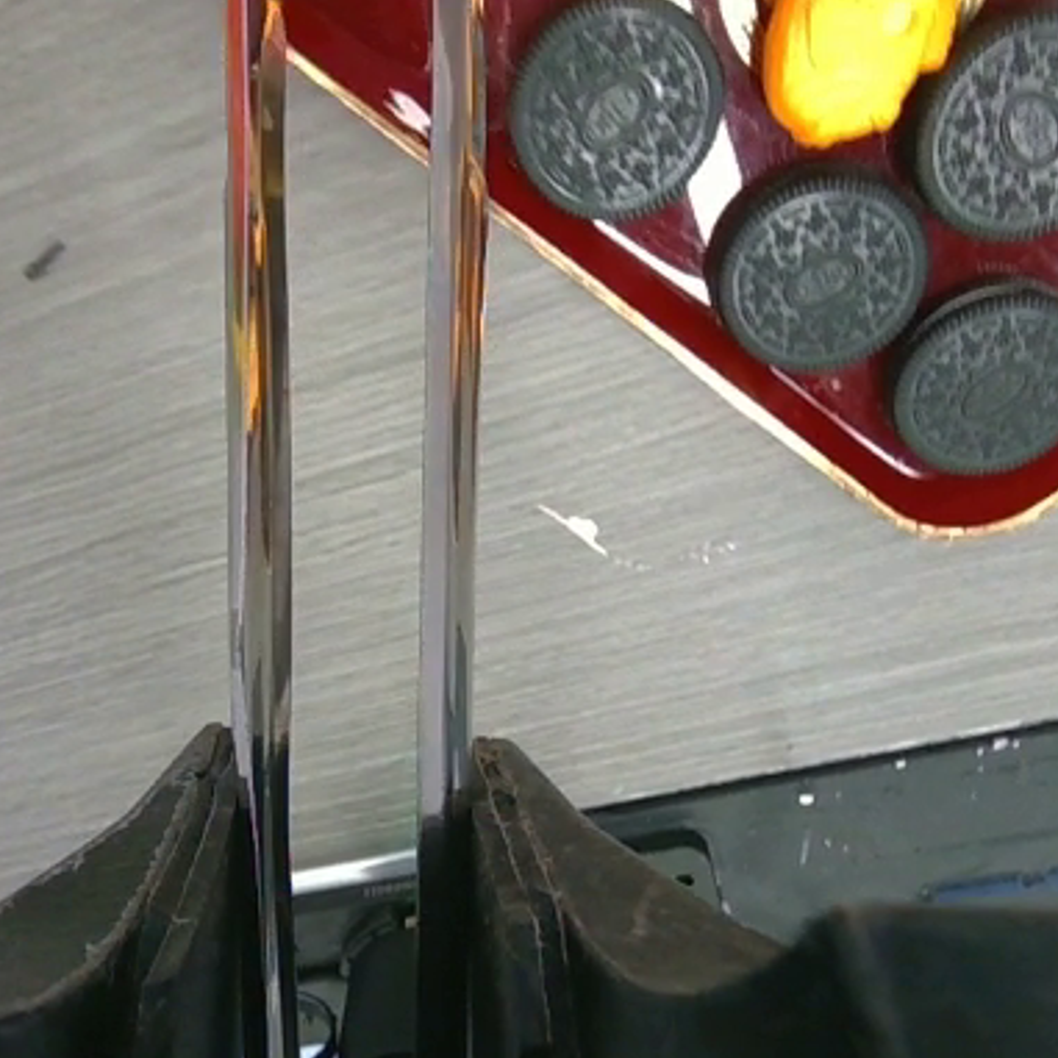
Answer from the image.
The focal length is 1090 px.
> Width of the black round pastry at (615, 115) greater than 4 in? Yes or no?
no
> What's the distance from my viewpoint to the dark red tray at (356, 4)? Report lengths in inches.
9.2 in
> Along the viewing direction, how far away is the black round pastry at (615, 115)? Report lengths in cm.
23.0 cm
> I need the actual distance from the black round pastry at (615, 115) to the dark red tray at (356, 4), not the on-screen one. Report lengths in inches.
2.4 in
